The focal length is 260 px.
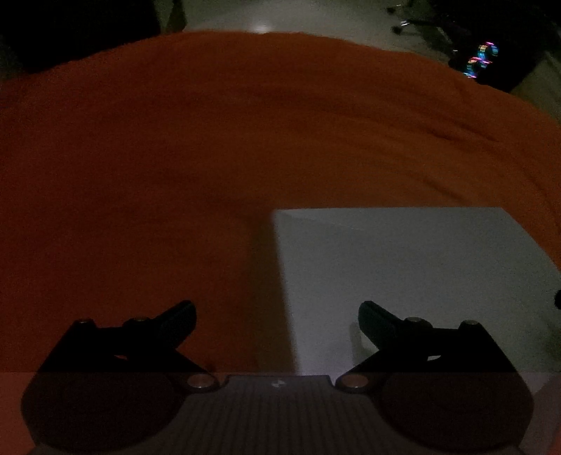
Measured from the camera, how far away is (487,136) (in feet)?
1.028

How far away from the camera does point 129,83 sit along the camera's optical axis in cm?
28.5

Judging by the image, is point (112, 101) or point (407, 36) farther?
point (407, 36)

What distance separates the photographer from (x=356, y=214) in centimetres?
23.7

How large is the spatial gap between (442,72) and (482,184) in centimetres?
23.6

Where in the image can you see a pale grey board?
(403,280)

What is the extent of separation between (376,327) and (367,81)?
13.53 inches

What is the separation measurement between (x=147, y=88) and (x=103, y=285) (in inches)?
10.42

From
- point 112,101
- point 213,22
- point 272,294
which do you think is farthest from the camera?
point 213,22

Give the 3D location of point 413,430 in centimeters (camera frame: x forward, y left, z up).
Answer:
(3.8, -2.7, -3.8)

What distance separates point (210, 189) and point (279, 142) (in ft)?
0.296

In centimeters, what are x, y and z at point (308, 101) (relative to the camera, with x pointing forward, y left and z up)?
(28.9, -3.5, 17.4)

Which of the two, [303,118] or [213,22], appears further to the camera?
[213,22]

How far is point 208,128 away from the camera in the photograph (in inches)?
10.66

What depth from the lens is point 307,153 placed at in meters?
0.268

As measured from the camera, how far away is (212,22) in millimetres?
1027

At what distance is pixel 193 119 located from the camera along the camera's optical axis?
0.898 feet

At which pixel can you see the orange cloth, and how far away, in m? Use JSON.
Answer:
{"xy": [175, 158], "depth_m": 0.260}

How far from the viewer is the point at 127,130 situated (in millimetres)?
266
